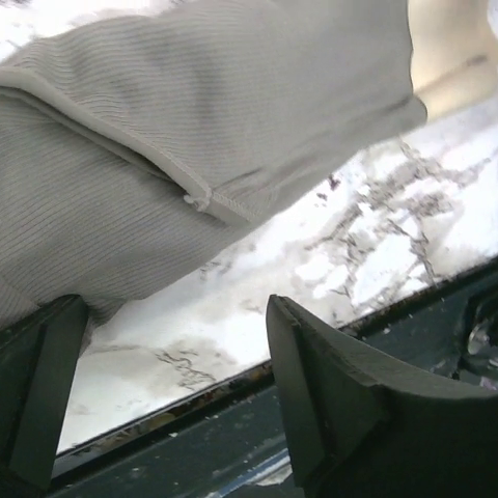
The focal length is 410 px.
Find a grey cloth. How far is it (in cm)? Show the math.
Pixel: (91, 166)
Opposite edges: (100, 21), (215, 255)
Size in the image = sqrt((215 - 100)^2 + (255 - 21)^2) = 261 px
Actual size: about 8.7 cm
Depth = focal length * actual size / size in the image = 410 * 8.7 / 261 = 13.7 cm
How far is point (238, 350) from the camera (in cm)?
20.8
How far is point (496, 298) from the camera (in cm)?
32.6
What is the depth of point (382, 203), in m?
0.23
